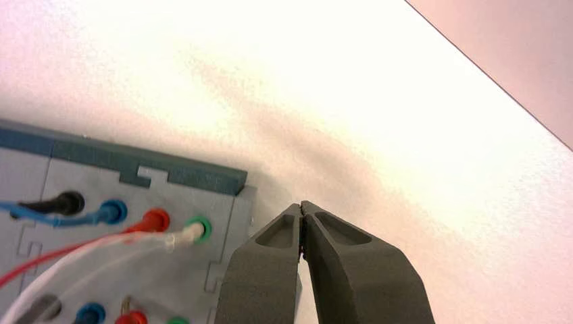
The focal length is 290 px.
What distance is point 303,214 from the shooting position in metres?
0.122

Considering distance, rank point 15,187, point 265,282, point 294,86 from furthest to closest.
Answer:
point 294,86 > point 15,187 > point 265,282

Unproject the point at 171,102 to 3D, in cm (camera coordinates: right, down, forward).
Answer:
(-9.6, -4.8, 24.1)

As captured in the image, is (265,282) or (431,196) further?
(431,196)

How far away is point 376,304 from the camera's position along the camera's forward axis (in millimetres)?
70

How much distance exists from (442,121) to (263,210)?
0.174m

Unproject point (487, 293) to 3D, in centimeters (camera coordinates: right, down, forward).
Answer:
(18.1, 12.0, 25.5)

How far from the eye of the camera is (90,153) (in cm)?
15.7

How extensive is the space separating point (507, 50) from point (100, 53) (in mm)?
351

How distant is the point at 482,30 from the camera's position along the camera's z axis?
9.88 inches

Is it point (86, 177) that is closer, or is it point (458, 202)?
point (86, 177)

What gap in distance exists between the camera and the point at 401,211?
0.251 metres

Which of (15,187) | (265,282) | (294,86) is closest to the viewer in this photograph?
(265,282)

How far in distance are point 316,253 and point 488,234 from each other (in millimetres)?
225

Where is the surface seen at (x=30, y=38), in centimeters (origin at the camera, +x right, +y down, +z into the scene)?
(-20.9, -10.1, 23.5)

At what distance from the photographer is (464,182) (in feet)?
0.830

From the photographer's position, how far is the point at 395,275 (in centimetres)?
7.2

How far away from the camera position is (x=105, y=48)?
23.8cm

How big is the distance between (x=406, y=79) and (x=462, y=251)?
0.528 ft

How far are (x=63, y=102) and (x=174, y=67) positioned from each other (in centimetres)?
9.6

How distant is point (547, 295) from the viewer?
0.257 metres

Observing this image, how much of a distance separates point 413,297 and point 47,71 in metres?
0.302
